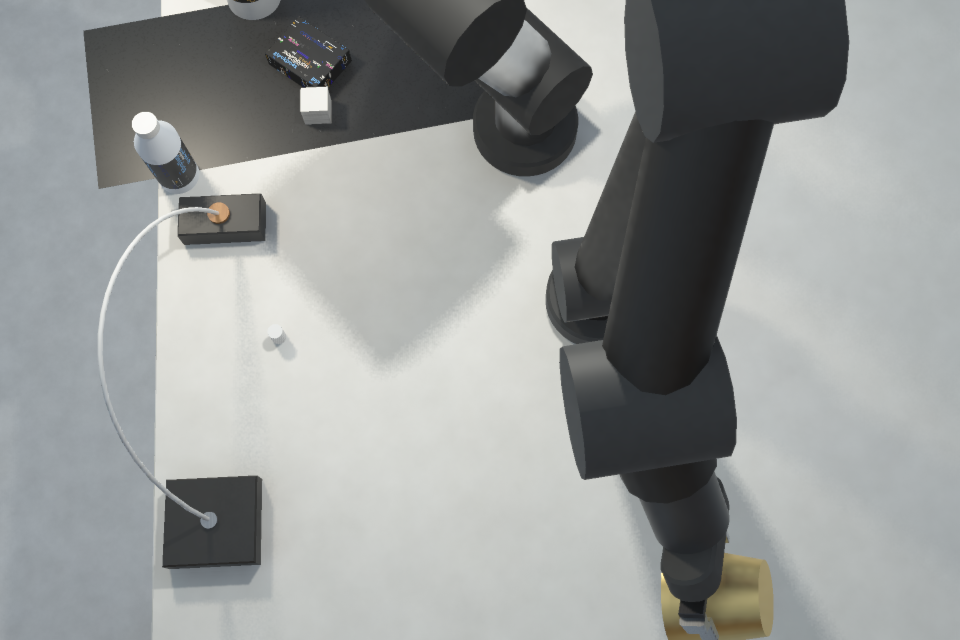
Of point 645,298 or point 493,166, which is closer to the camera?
point 645,298

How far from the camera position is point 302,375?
4.299ft

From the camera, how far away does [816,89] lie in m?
0.595

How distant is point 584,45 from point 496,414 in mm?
534

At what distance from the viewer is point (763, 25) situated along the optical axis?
577 mm

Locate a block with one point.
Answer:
(316, 105)

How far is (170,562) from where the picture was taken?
1.212 meters

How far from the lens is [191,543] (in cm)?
121.9

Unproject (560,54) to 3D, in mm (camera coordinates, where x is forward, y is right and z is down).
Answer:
(1215, 93, -308)

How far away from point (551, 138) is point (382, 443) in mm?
450

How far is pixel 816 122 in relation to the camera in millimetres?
1406

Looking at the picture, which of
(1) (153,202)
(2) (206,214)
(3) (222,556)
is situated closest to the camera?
(3) (222,556)

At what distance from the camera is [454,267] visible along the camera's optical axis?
1351 mm

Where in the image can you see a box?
[308,55]

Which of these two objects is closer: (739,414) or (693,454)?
(693,454)

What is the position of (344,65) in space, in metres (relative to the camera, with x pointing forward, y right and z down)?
(1.434, -0.185, -0.348)

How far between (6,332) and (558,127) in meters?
1.431

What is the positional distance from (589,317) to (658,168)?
597 millimetres

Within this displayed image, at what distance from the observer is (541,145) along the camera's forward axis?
1363mm
